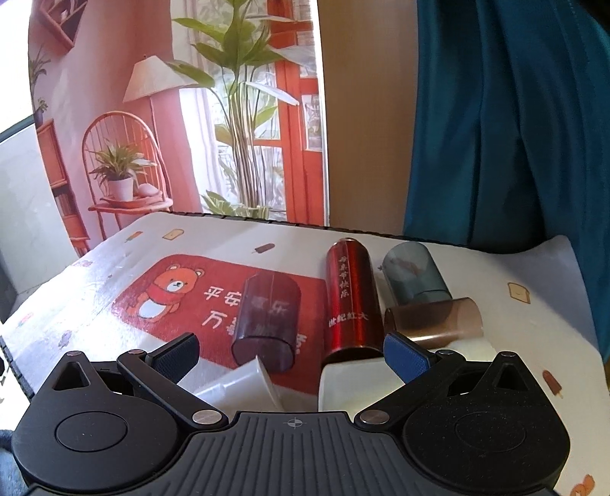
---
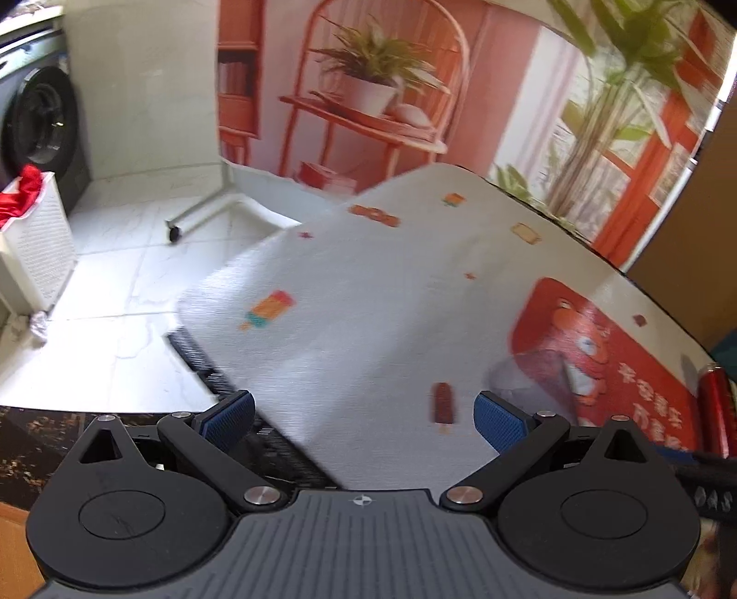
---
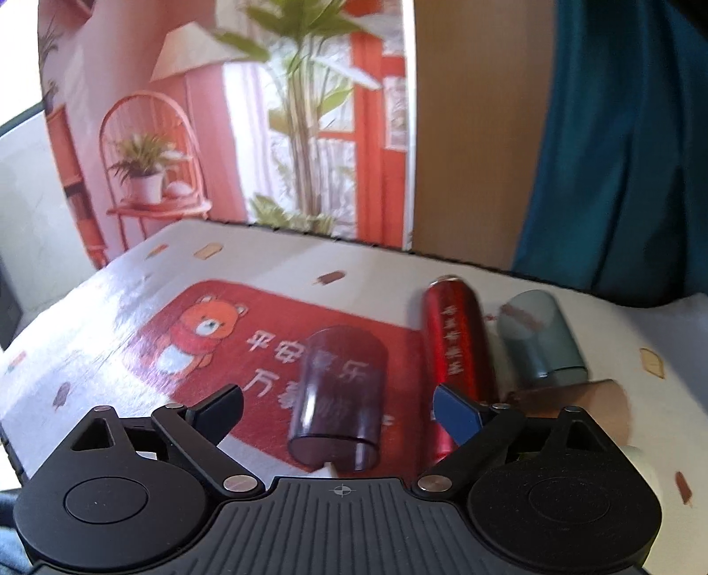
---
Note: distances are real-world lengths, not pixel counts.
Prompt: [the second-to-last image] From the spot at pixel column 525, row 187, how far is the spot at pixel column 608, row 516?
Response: 76.2 centimeters

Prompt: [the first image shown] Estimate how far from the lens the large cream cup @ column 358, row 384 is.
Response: 19.0 centimeters

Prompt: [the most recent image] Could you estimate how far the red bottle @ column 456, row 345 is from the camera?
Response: 24.0 centimeters

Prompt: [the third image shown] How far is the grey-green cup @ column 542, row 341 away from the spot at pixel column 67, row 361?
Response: 53.2 centimeters

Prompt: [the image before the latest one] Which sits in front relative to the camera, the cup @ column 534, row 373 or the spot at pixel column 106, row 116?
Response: the cup @ column 534, row 373

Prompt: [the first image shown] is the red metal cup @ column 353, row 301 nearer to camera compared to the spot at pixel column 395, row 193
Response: yes

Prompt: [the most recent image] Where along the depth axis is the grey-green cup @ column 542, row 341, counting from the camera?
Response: 24.3 centimeters

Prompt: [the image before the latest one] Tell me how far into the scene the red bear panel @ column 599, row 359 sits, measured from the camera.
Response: 32.6 centimeters

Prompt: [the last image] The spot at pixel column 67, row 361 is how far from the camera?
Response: 31.1 centimeters

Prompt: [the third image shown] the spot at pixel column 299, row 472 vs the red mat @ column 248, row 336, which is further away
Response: the red mat @ column 248, row 336

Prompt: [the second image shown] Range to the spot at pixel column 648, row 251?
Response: 56.5 centimeters

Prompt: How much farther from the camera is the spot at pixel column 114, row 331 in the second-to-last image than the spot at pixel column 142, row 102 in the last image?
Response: 16.1 centimeters

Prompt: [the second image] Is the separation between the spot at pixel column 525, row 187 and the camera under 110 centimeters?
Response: yes

